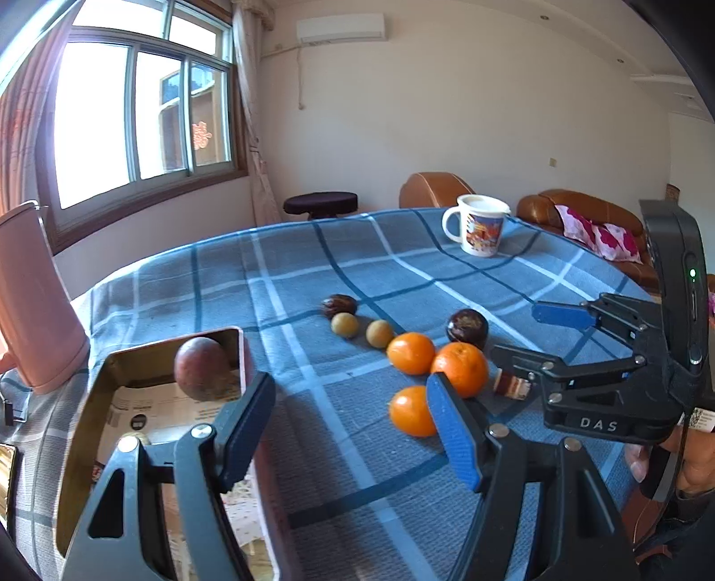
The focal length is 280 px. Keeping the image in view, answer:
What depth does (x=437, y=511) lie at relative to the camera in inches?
4.80

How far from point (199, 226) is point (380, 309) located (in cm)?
165.3

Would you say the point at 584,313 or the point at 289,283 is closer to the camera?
the point at 584,313

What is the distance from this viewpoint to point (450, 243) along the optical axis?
0.498 m

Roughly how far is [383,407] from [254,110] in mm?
2495

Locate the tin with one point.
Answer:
(100, 380)

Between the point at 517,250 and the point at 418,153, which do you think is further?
the point at 418,153

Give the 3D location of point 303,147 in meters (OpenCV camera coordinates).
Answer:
(-0.426, -1.455, 2.183)

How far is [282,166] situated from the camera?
227.6 centimetres

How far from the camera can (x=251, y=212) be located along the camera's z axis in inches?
87.13

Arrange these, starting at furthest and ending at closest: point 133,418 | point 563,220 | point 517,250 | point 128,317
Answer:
point 563,220 → point 517,250 → point 128,317 → point 133,418

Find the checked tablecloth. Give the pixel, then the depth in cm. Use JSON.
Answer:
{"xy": [312, 276], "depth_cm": 38.5}

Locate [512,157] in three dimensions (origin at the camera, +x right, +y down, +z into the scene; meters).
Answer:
(1.558, -1.422, 1.984)

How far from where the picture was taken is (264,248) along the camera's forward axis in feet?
1.329

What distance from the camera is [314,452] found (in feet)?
0.539

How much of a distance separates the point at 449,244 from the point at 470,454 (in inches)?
19.04

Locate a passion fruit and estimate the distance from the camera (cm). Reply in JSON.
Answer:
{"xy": [202, 368], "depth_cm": 17.8}

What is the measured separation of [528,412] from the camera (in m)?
0.175

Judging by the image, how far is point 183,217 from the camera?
1355 mm

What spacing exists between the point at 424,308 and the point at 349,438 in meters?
0.191
